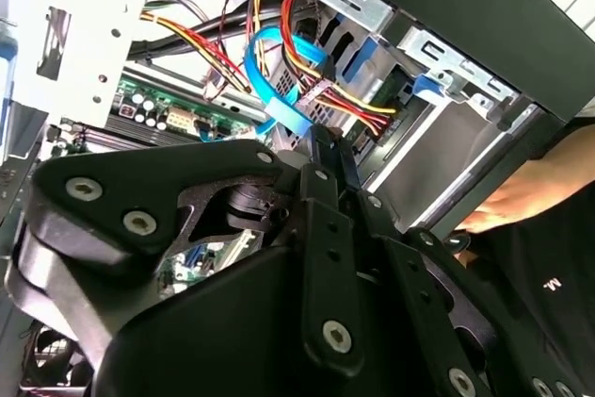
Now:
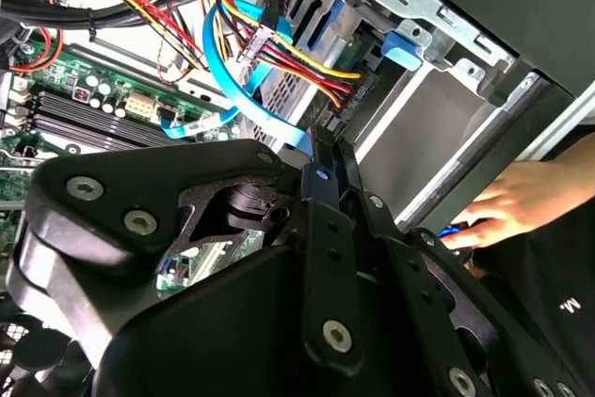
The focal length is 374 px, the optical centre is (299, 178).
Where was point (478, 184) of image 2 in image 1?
[484, 193]
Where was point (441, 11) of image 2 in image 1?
[463, 63]
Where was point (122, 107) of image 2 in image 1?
[164, 120]
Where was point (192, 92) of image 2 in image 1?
[223, 104]
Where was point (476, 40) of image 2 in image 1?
[489, 82]
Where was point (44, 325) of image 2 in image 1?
hidden
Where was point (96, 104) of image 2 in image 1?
[140, 119]
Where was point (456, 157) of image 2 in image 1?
[468, 169]
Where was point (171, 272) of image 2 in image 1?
[199, 264]
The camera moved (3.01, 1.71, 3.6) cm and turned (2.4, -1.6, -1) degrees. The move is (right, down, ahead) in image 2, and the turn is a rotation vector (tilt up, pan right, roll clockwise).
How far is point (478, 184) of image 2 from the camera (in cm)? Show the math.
In image 1: (484, 193)
Lens distortion: small
Corrected for the turn = (484, 193) rotated by (-2.4, 1.6, 1) degrees = (497, 212)
Disparity in y = 212 − 184 = 28 px
Pixels from centre = 212 − 178 = 34 px
Depth = (focal length × move down − pixels from centre × move ahead) ÷ disparity = (374 × 1.71 − 34 × 3.6) ÷ 28 = (639.54 − 122.4) ÷ 28 = 517.14 ÷ 28 = 18.5 cm
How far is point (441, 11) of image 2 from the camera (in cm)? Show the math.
In image 1: (463, 63)
Lens distortion: small
Corrected for the turn = (463, 63) rotated by (-2.4, 1.6, 1) degrees = (475, 82)
Disparity in y = 82 − 11 = 71 px
Pixels from centre = 82 − 178 = -96 px
Depth = (focal length × move down − pixels from centre × move ahead) ÷ disparity = (374 × 1.71 − (-96) × 3.6) ÷ 71 = (639.54 − (-345.6)) ÷ 71 = 985.14 ÷ 71 = 13.9 cm
